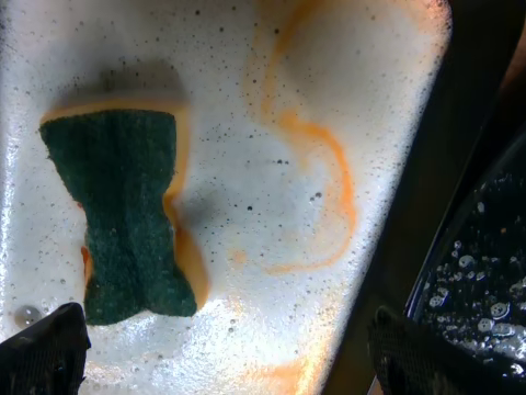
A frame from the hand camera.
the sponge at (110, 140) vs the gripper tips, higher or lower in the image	higher
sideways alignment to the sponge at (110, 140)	left by 4.0 centimeters
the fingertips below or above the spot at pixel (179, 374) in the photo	above
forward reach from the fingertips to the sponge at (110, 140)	4.7 centimeters
